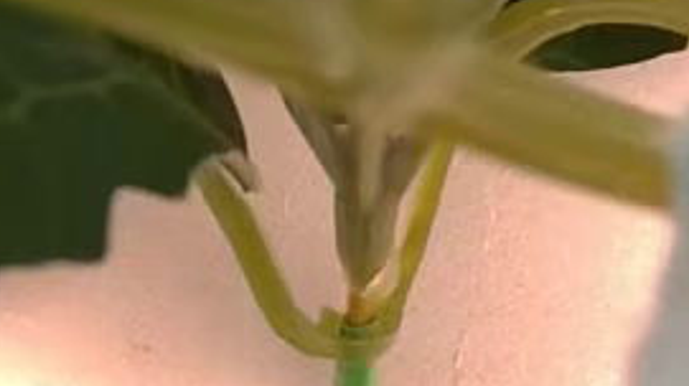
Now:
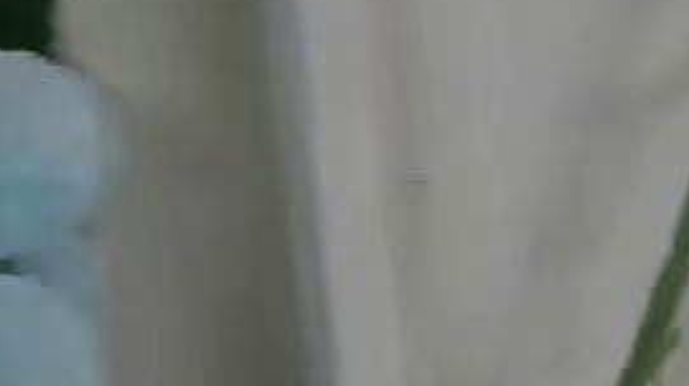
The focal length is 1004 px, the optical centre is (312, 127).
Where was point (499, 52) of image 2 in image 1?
out of view
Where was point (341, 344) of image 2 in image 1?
out of view
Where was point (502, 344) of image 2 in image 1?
out of view
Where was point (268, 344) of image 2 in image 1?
out of view
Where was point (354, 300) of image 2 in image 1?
out of view
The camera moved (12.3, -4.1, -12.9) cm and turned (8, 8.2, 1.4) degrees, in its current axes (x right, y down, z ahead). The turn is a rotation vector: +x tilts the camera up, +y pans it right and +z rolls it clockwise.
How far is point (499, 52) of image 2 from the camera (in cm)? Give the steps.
Match in image 1: out of view, so can't triangulate
Depth by eye: about 21.4 cm
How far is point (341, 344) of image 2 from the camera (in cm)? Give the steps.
Match in image 1: out of view, so can't triangulate
Depth by eye: about 18.5 cm
